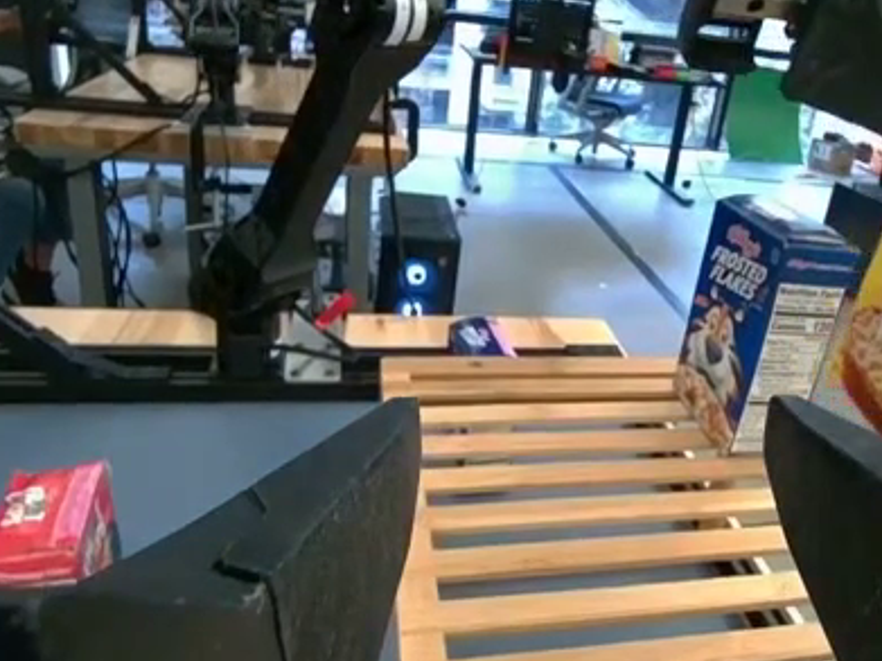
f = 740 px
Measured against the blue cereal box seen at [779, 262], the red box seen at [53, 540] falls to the left in the image.
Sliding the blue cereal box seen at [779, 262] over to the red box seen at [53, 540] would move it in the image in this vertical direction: down.
